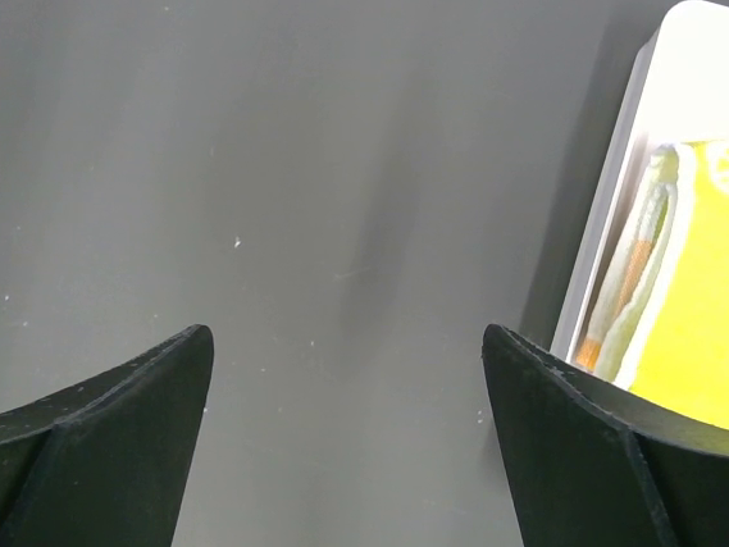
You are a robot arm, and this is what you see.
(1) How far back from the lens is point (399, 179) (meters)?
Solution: About 0.306 meters.
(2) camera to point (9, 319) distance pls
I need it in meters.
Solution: About 0.317 meters.
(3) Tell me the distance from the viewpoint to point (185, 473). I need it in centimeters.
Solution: About 12.5 centimeters.
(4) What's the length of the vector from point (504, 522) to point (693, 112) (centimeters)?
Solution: About 25.5 centimeters.
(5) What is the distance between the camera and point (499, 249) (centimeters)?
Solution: About 30.2 centimeters.
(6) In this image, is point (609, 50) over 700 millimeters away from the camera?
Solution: No.
